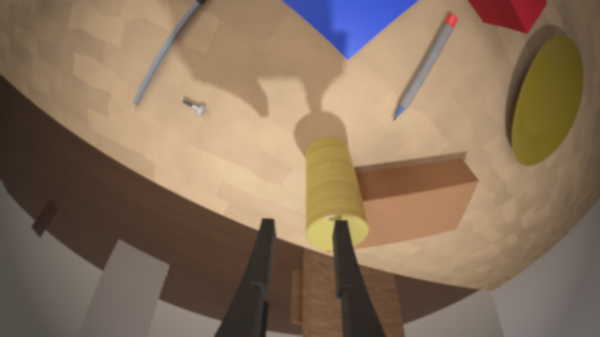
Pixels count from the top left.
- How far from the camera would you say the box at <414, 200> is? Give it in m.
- Looks like 0.185 meters.
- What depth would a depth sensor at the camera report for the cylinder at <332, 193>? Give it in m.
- It's roughly 0.137 meters from the lens.
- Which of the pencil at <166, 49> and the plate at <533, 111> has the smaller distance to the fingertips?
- The pencil is the closer one.
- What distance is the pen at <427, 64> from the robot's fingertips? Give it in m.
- Around 0.149 meters to the pen at <427, 64>.
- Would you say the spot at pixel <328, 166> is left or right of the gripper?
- Going by the photo, right.
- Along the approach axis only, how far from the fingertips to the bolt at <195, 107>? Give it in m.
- 0.088 meters.
